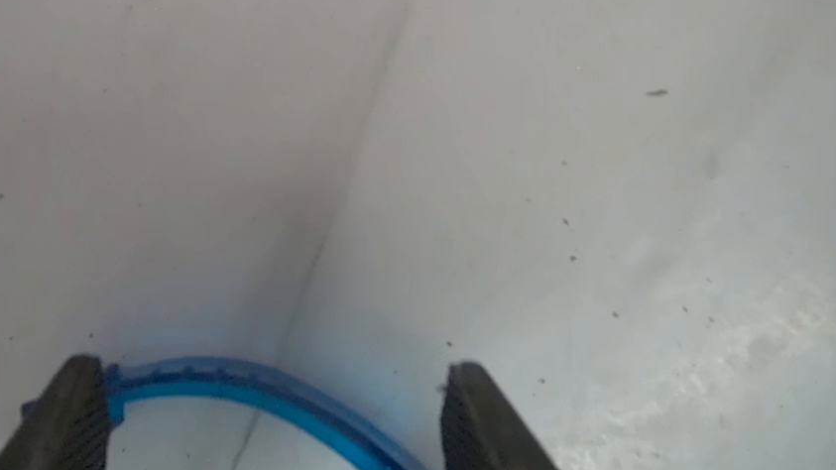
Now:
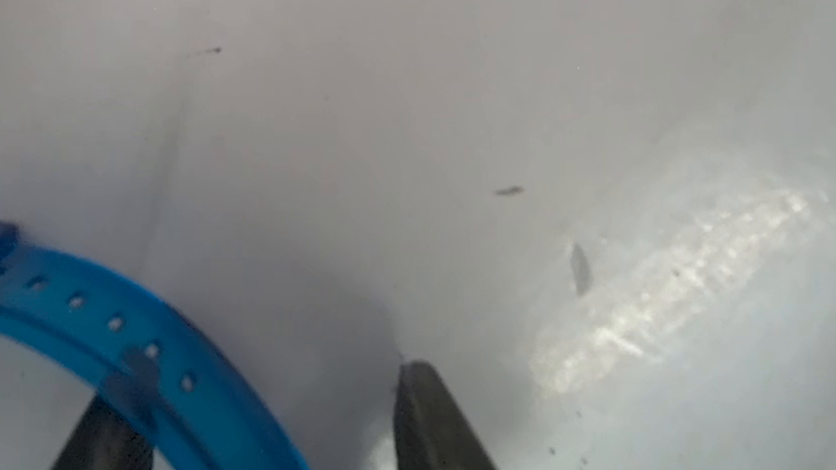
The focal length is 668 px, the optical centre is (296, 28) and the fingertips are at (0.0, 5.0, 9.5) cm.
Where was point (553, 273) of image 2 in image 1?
[689, 159]
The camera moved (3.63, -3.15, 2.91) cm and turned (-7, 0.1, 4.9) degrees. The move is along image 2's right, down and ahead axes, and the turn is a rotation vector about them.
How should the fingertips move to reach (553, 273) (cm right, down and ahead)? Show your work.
In image 1: (689, 159)
Lens distortion: small
Without the rotation = (689, 159) rotated by (7, -0.1, -4.9) degrees = (688, 43)
Disparity in y = 43 - 273 = -230 px
Pixels from centre = 43 - 28 = 15 px
Depth = (focal length × move down - pixels from centre × move ahead) / disparity = (668 × (-3.15) - 15 × 2.91) / (-230) = (-2104.2 - 43.65) / (-230) = -2147.85 / (-230) = 9.3 cm
Right of the camera ≈ 3.6 cm
Down from the camera ≈ 3.2 cm
Offset = (right, down, depth) - fingertips = (3.6, 3.2, 9.3) - (0.0, 5.0, 9.5) = (3.6, -1.8, -0.2) cm
If I closed now, would that point be between the fingertips? maybe
